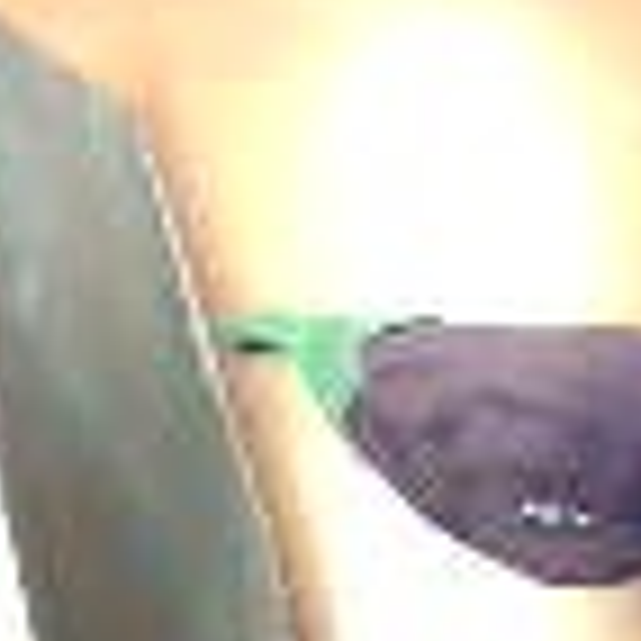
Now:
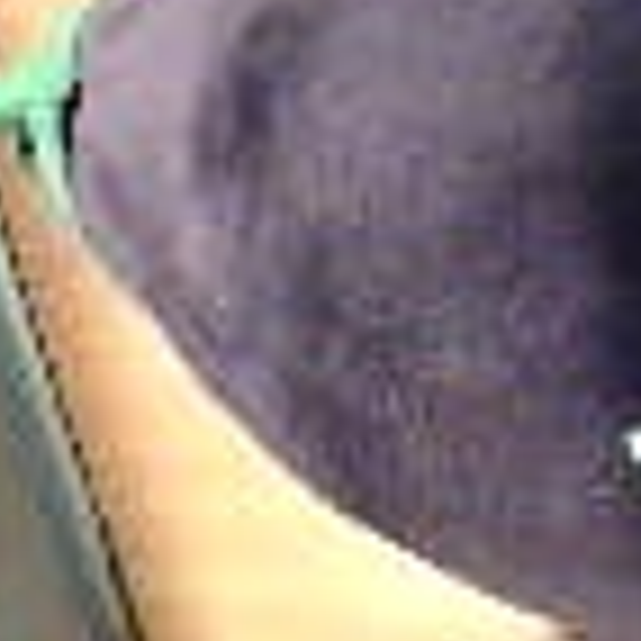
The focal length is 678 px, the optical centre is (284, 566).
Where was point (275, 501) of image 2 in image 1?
[377, 539]
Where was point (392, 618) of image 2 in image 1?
[429, 592]
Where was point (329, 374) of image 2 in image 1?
[455, 494]
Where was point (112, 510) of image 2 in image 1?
[285, 540]
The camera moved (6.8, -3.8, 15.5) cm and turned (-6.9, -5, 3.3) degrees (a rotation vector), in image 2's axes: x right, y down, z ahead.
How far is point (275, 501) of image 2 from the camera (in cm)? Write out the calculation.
In image 1: (377, 539)
Lens distortion: small
Without the rotation = (377, 539) rotated by (6.9, 5, -3.3) degrees = (436, 448)
Parallax in x = 436 - 275 = 161 px
Pixels from centre = 436 - 284 = 152 px
Depth = (focal length · move right - pixels from centre · move ahead) / parallax = (678 · 6.8 - 152 · 15.5) / 161 = (4610.4 - 2356) / 161 = 2254.4 / 161 = 14.0 cm
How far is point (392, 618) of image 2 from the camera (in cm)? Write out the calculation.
In image 1: (429, 592)
Lens distortion: small
Without the rotation = (429, 592) rotated by (6.9, 5, -3.3) degrees = (492, 499)
Parallax in y = 499 - 618 = -119 px
Pixels from centre = 499 - 566 = -67 px
Depth = (focal length · move down - pixels from centre · move ahead) / parallax = (678 · (-3.8) - (-67) · 15.5) / (-119) = (-2576.4 - (-1038.5)) / (-119) = -1537.9 / (-119) = 12.9 cm
